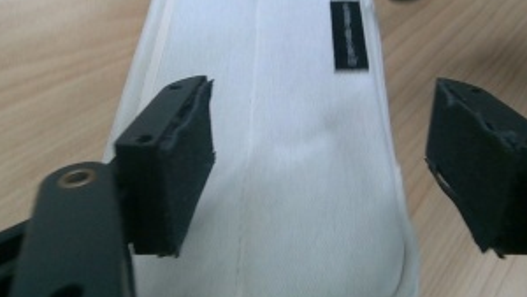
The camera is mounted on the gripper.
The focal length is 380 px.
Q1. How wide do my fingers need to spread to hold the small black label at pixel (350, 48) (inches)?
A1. about 0.5 inches

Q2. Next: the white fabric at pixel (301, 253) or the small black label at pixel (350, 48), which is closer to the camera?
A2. the white fabric

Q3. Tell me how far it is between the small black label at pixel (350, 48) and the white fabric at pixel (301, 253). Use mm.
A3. about 80 millimeters

